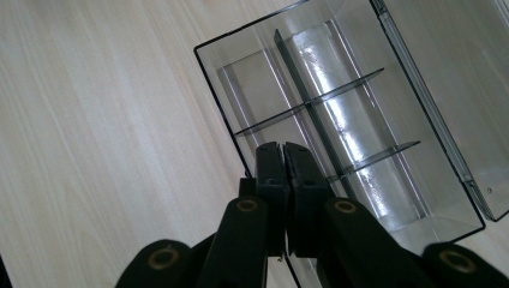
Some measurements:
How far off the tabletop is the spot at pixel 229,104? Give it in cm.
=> 0.0
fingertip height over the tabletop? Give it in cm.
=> 10.0
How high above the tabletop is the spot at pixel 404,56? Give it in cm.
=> 3.9
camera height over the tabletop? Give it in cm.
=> 21.3
